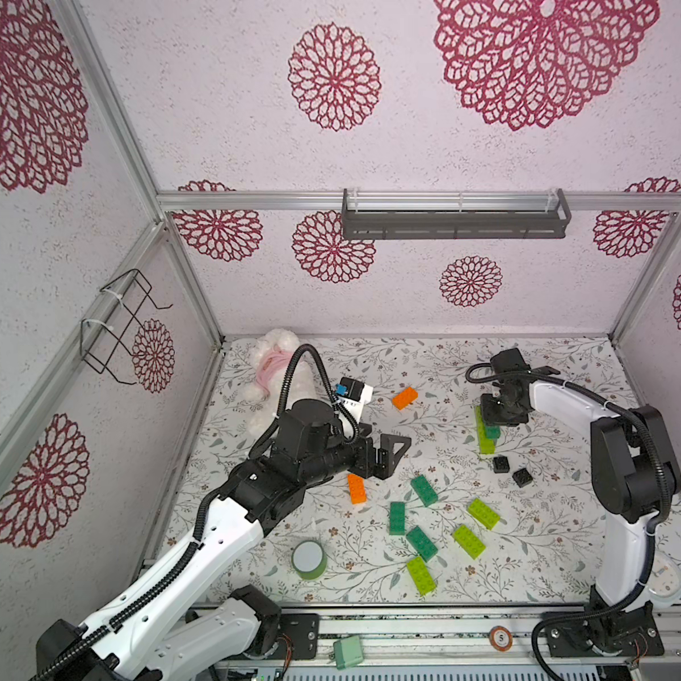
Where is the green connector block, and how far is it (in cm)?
(349, 646), 73.2 cm
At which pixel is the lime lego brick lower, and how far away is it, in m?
(471, 542), 0.848 m
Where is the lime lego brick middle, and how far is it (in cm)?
(480, 511), 89.0 cm
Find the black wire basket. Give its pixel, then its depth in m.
(97, 342), 0.737 m
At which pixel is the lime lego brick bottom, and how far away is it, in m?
(421, 576), 0.808 m
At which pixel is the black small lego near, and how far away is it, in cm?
(522, 478), 93.5 cm
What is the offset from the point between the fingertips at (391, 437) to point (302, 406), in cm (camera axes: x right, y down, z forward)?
-11.7, -6.4, -16.4
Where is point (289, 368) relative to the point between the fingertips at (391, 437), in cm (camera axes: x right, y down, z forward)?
-12.7, -11.5, -18.8
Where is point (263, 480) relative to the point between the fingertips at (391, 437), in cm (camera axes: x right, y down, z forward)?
-15.6, 2.5, -20.4
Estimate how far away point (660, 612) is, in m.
0.787
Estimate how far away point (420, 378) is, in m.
1.148
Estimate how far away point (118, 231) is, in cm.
84.7
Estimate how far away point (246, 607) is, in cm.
64.6
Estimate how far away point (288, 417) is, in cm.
53.7
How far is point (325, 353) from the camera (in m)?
1.206
